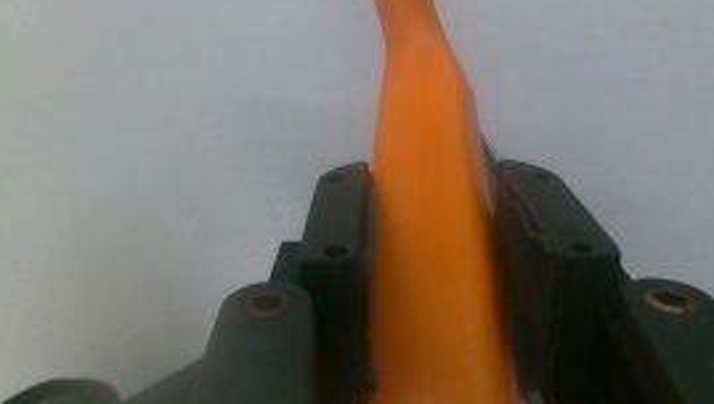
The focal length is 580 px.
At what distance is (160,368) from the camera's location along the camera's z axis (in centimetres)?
16.1

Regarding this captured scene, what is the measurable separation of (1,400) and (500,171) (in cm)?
14.4

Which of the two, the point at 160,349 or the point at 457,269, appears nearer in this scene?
the point at 457,269

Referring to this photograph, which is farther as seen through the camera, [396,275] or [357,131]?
[357,131]

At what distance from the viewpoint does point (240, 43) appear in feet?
0.853

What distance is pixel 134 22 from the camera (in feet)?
0.913

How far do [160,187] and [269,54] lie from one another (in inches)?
3.25

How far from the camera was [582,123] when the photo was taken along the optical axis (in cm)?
21.1

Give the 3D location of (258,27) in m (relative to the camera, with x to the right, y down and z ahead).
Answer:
(-0.046, -0.081, 0.268)

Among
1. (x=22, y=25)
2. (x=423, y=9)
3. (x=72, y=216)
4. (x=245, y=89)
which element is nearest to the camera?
(x=423, y=9)

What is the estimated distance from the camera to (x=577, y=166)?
0.648 feet

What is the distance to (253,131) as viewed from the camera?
0.727 ft

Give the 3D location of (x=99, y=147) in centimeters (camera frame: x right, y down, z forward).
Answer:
(-9.8, -2.1, 22.2)

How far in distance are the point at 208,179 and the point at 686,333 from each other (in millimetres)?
171

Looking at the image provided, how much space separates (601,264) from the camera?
7.3cm

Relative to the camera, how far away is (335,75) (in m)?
0.240

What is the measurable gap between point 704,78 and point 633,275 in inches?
4.17

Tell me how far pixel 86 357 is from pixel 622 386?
5.73 inches

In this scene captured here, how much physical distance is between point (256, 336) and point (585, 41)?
0.739ft

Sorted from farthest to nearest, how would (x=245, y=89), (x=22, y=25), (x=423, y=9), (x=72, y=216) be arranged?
(x=22, y=25) > (x=245, y=89) > (x=72, y=216) > (x=423, y=9)

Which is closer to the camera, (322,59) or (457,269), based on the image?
(457,269)

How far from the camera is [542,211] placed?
0.281 ft

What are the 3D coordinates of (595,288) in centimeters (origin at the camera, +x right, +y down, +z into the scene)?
(3.1, 1.1, 7.4)
